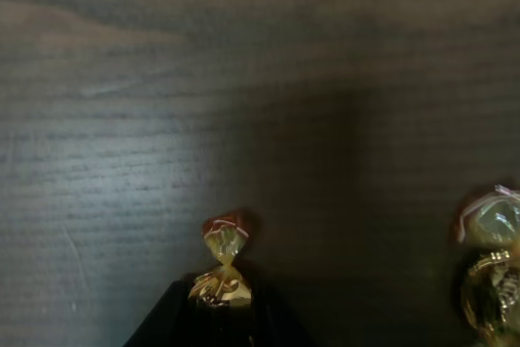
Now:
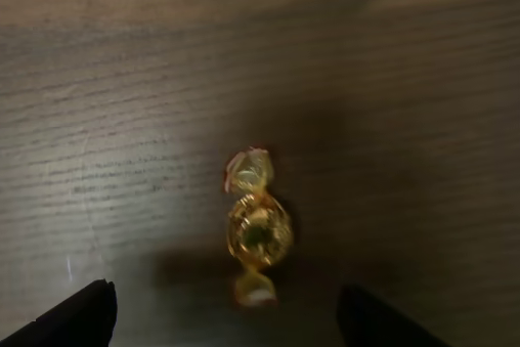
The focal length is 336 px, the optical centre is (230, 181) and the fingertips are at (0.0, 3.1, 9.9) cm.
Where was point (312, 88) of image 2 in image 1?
out of view
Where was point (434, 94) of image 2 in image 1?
out of view
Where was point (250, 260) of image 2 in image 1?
[502, 335]
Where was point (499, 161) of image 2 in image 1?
out of view
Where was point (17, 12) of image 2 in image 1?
out of view
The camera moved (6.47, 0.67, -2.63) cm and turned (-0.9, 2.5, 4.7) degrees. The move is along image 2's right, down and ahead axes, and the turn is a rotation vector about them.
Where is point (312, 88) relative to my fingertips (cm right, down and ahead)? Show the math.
Match in image 1: out of view, so can't triangulate
Depth by eye ≈ 12.5 cm
Right of the camera = (x - centre x) · depth / focal length = (312 - 230) · 12.5 / 336 = 3.1 cm
Down from the camera = (y - centre y) · depth / focal length = (88 - 181) · 12.5 / 336 = -3.5 cm
Offset = (right, down, depth) - fingertips = (3.1, -3.5, 12.5) - (0.0, 3.1, 9.9) = (3.1, -6.6, 2.6) cm
If I closed now, would that point be between the fingertips? no
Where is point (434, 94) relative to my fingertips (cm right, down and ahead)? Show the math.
Match in image 1: out of view, so can't triangulate
Depth by eye ≈ 12.7 cm
Right of the camera = (x - centre x) · depth / focal length = (434 - 230) · 12.7 / 336 = 7.7 cm
Down from the camera = (y - centre y) · depth / focal length = (94 - 181) · 12.7 / 336 = -3.3 cm
Offset = (right, down, depth) - fingertips = (7.7, -3.3, 12.7) - (0.0, 3.1, 9.9) = (7.7, -6.4, 2.8) cm
If I closed now, would that point be between the fingertips? no
